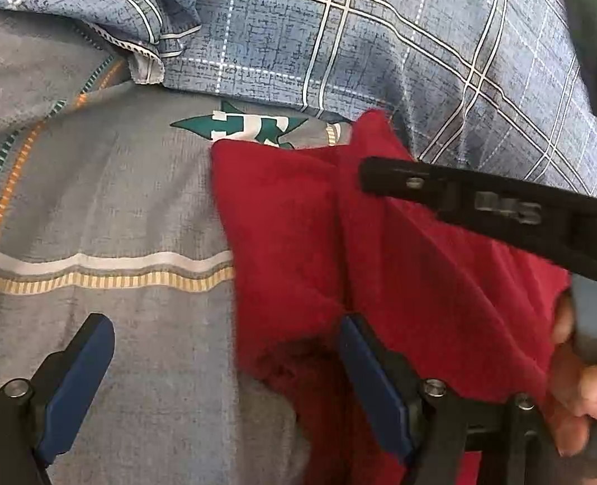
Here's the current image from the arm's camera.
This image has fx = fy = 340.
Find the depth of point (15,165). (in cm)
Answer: approximately 10.3 cm
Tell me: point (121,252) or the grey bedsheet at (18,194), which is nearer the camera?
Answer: the grey bedsheet at (18,194)
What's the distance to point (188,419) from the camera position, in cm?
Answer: approximately 11.1 cm
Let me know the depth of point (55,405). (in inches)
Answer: approximately 2.3 in
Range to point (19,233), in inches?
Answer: approximately 4.3 in
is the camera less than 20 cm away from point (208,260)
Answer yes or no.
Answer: yes
